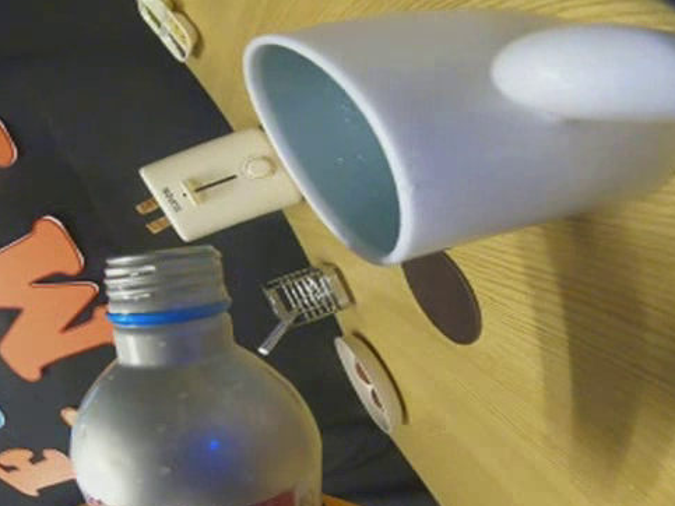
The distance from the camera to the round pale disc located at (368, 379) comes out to 25.4 inches.
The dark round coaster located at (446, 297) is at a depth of 13.4 inches.
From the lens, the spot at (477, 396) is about 14.6 inches away.
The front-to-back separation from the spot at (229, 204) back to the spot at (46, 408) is 13.4 inches.
